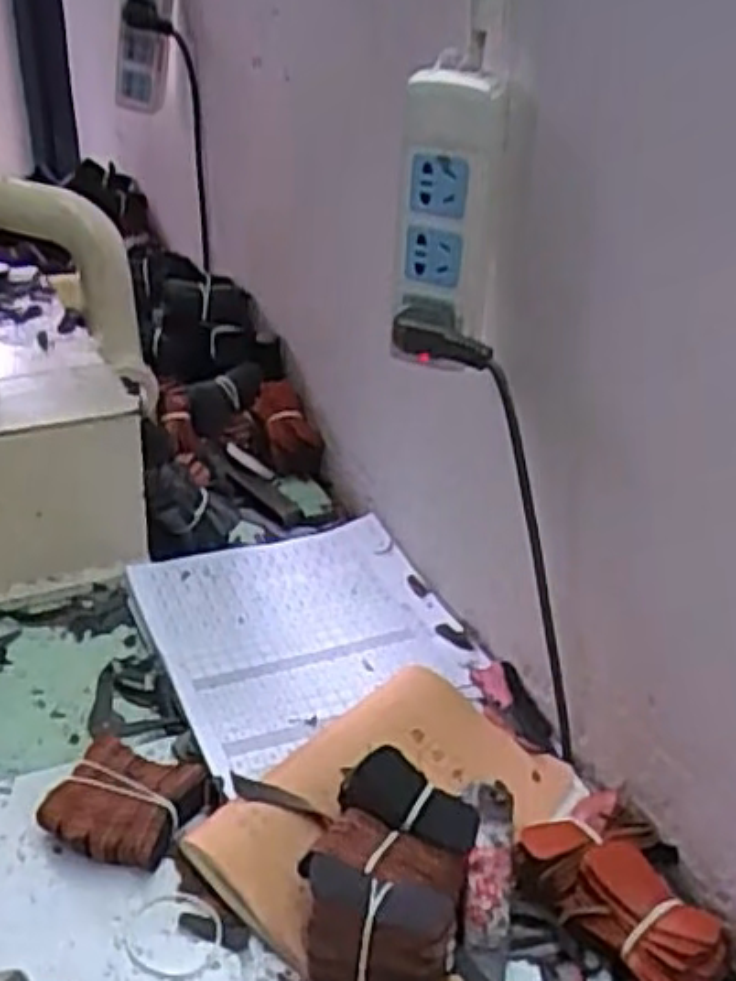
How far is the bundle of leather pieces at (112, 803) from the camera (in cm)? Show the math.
Endpoints: (36, 818), (208, 775)
Physical span ≈ 10.3 cm
Apparent span = sqrt((208 - 36)^2 + (818 - 775)^2) = 177 px
Focal length ≈ 1120 px
Distance from the camera = focal length * physical span / apparent span = 1120 * 10.3 / 177 = 65.2 cm
